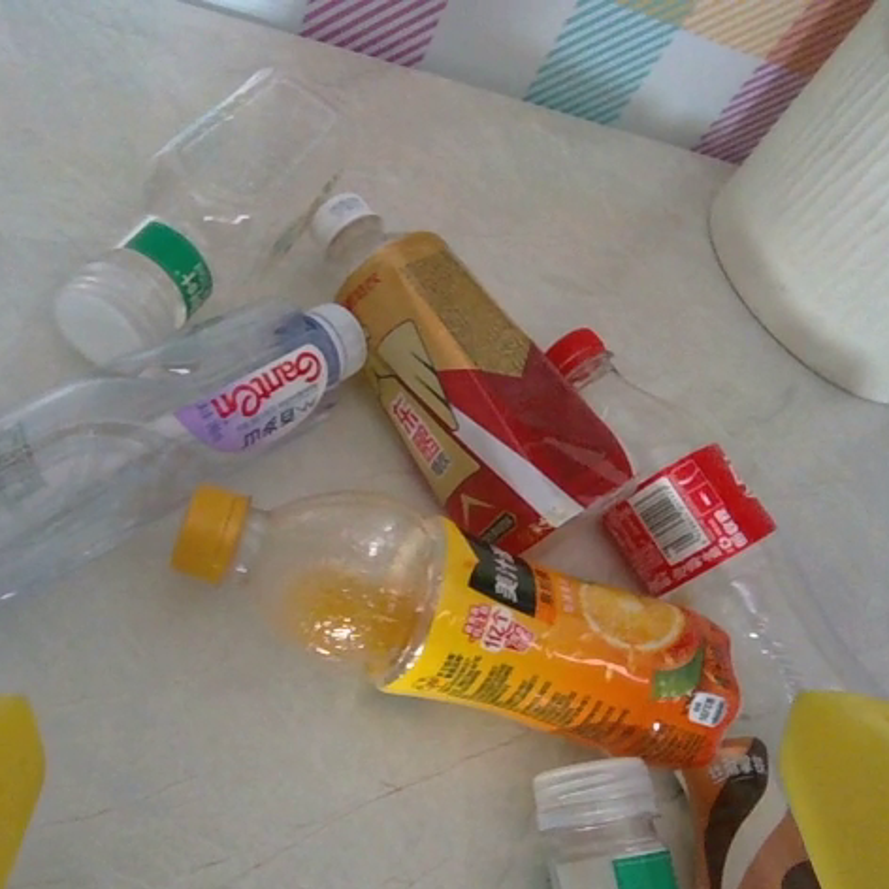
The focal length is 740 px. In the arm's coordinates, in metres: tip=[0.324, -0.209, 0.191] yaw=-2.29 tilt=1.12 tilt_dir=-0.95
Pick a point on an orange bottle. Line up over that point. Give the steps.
Orange bottle: pixel (509, 631)
Going straight down, the gripper lands at: (172, 875)
Offset right in the picture ≈ 0.086 m
Offset up in the picture ≈ 0.067 m
Picture right, in the arm's axes = (cos(yaw), sin(yaw)) = (cos(-2.29), sin(-2.29)) = (-0.659, -0.752)
Picture up, in the arm's axes = (-sin(yaw), cos(yaw)) = (0.752, -0.659)
Move = offset right × picture right + offset up × picture up = 0.086 × (-0.659, -0.752) + 0.067 × (0.752, -0.659) = (-0.006, -0.109) m
New position = tip + move = (0.324, -0.209) + (-0.006, -0.109) = (0.318, -0.318) m
Distance to move = √((-0.006)² + (-0.109)²) = 0.109 m
Lined up to begin with (within 0.02 m)? 0.109 ≥ 0.02, so no
